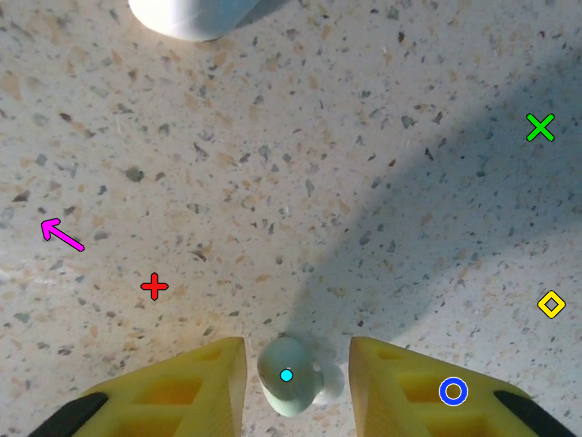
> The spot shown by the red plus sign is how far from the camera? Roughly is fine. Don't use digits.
nine centimetres
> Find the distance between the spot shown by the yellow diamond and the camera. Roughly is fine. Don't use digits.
fourteen centimetres
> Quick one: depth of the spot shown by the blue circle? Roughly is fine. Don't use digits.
seven centimetres
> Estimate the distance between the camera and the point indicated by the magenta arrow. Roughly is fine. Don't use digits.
eight centimetres
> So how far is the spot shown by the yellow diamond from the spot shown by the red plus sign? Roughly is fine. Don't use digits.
fourteen centimetres
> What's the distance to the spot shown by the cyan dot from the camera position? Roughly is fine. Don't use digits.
ten centimetres
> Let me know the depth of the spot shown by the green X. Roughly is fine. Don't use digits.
eleven centimetres
